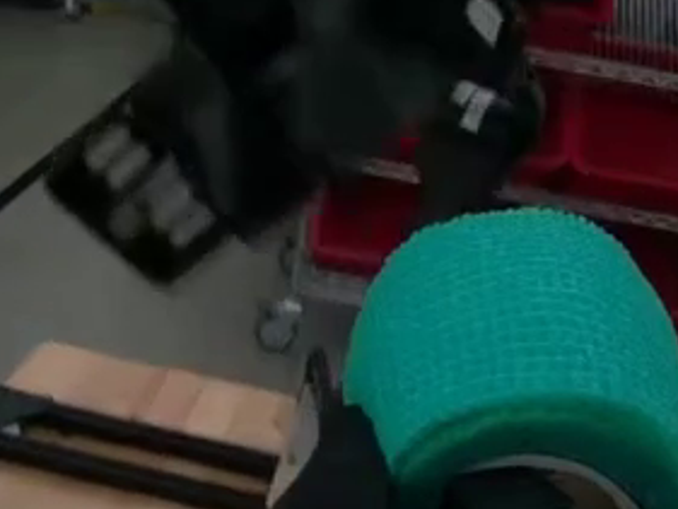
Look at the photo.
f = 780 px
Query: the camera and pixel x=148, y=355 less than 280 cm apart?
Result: yes
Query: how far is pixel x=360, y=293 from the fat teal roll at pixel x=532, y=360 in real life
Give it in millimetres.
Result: 1980 mm
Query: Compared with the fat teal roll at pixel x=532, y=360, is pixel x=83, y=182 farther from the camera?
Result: yes
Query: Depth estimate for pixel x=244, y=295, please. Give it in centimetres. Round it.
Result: 237 cm
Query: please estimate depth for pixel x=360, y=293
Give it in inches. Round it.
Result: 81 in
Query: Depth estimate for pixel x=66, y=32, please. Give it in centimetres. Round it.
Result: 424 cm
